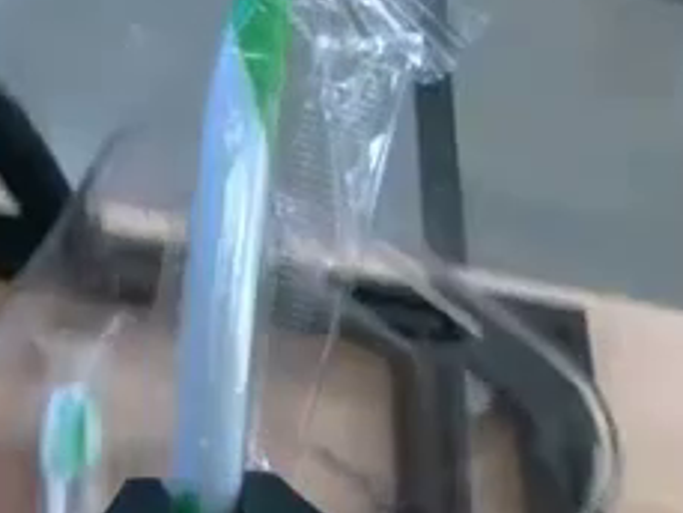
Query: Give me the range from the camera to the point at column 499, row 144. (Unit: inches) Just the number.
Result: 71.0
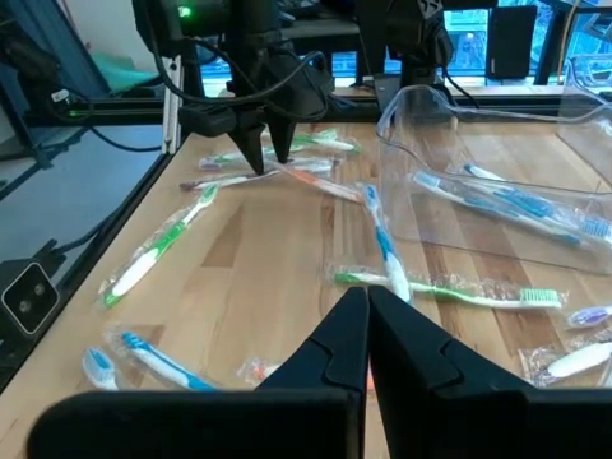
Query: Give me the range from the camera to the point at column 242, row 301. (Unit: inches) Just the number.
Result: 13.8
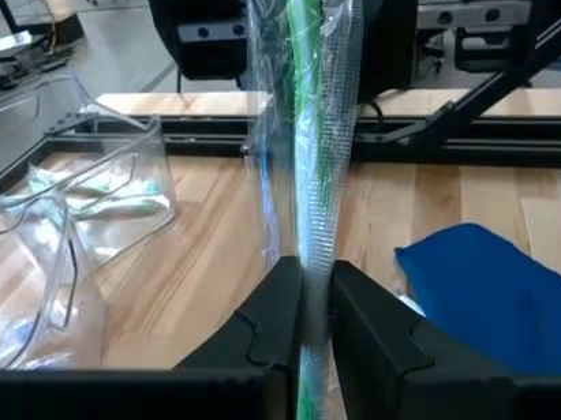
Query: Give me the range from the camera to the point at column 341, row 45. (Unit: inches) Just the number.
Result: 3.7
